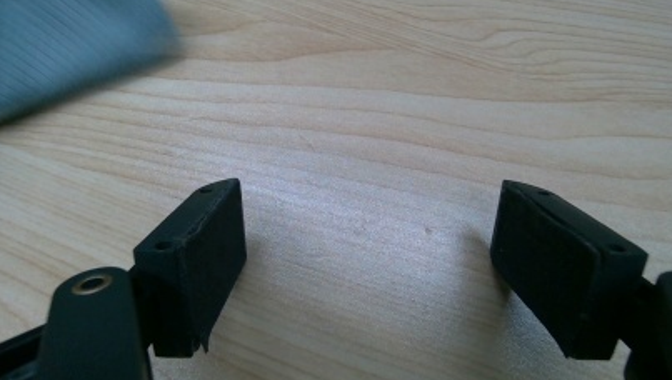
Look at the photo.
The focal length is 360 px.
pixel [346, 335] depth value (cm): 9.2
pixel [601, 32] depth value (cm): 14.7
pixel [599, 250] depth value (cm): 6.0
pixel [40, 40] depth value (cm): 13.9
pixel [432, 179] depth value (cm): 11.4
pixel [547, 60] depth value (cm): 13.9
